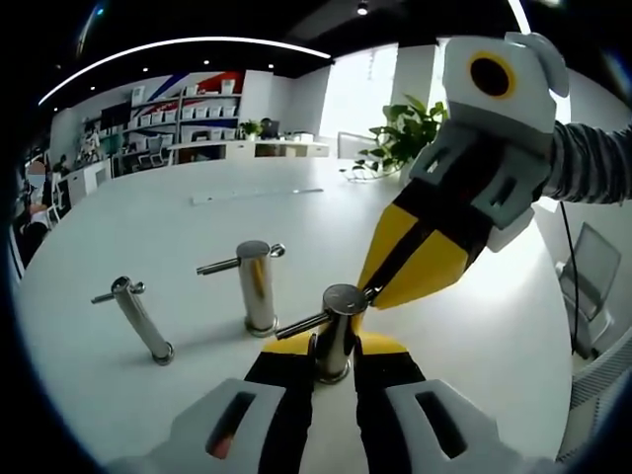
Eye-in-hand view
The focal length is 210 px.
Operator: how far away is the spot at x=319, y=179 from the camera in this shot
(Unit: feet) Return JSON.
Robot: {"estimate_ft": 1.9}
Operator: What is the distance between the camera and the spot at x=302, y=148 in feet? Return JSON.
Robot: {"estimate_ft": 10.4}
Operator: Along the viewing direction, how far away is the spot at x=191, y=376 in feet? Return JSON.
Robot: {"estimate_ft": 0.3}
